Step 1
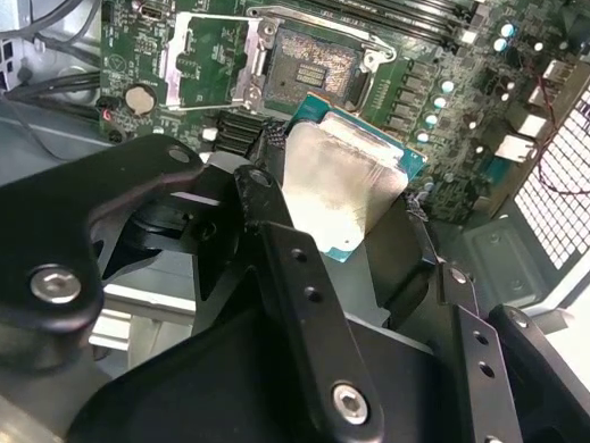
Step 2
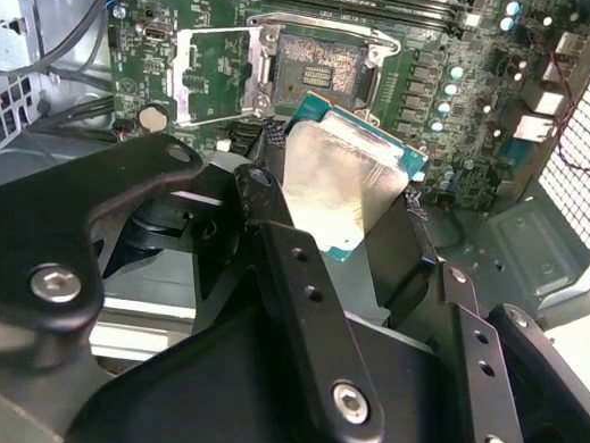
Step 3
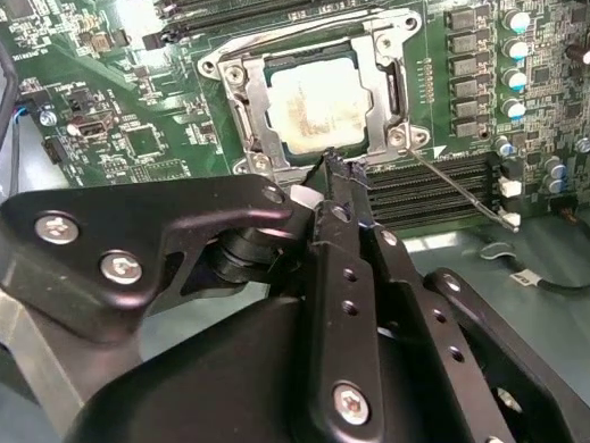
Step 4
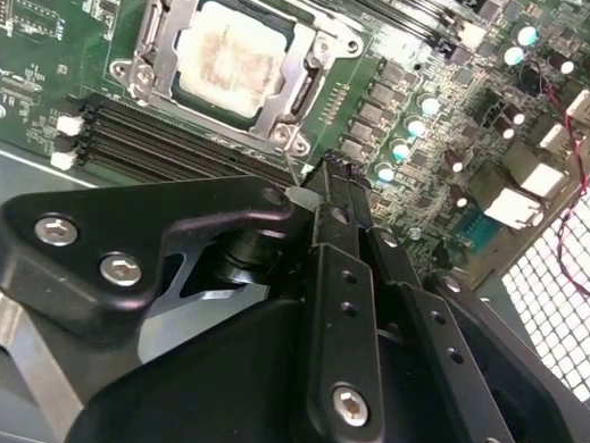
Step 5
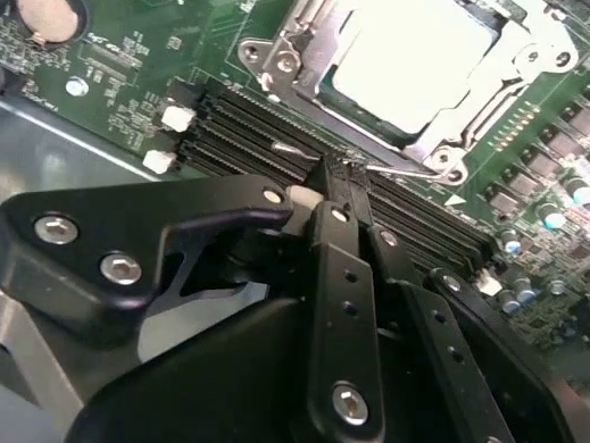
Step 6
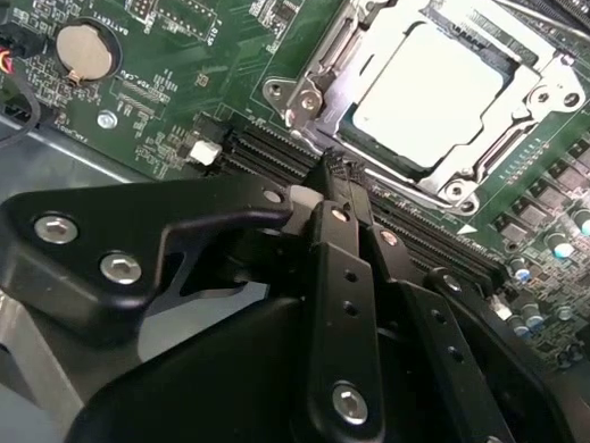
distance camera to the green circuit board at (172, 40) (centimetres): 16.1
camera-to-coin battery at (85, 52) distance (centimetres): 16.0
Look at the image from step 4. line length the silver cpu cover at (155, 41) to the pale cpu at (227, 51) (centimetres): 3.3
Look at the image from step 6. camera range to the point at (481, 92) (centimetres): 15.5
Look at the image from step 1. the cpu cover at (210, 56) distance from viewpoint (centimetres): 30.5
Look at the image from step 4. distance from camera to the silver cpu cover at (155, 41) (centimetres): 19.7
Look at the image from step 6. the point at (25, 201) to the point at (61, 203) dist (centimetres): 0.5
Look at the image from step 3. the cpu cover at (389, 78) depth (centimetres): 20.4
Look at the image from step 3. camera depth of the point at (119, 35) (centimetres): 20.2
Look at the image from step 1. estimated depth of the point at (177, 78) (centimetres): 28.5
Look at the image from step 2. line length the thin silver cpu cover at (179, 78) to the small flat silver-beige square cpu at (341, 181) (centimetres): 21.1
